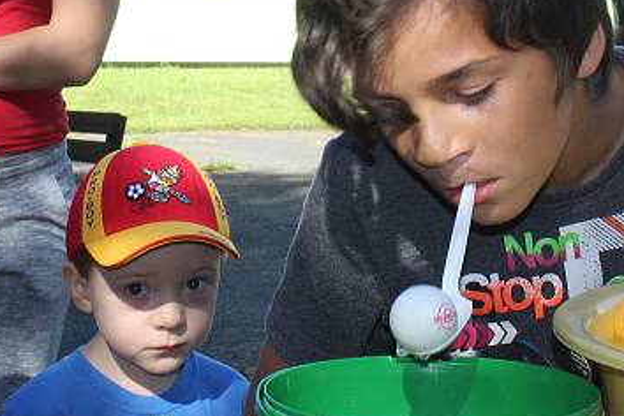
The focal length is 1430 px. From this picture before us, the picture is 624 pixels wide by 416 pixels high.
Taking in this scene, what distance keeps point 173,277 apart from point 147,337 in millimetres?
102

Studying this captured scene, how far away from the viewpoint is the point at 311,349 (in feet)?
5.90

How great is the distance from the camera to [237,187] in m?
8.44

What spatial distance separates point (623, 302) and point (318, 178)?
59 cm

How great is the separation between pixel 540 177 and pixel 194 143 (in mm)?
8895

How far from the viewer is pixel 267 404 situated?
1156 millimetres

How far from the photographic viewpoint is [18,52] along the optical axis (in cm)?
239

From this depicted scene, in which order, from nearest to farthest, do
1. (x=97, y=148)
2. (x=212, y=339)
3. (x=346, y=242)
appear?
(x=346, y=242)
(x=97, y=148)
(x=212, y=339)

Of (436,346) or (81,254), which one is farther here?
(81,254)

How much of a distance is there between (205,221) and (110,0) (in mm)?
591

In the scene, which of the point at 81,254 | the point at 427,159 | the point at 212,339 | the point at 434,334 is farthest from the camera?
the point at 212,339

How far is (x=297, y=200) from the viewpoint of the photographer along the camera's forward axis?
8.10 meters

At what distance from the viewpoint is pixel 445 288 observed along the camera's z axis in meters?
1.36

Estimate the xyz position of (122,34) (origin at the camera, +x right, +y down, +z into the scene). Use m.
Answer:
(-2.34, -2.14, 17.62)

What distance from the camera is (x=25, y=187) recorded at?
247 cm

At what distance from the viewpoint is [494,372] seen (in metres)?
1.34

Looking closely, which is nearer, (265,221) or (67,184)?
(67,184)

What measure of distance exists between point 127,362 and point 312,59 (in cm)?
69

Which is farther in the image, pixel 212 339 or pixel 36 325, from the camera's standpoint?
pixel 212 339

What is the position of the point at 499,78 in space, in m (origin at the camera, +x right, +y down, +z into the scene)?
(0.20, -0.14, 1.52)

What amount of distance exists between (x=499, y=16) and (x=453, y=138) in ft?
0.46

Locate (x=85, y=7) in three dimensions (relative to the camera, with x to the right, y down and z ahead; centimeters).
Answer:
(-39, -35, 248)

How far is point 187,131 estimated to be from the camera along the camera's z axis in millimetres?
11182
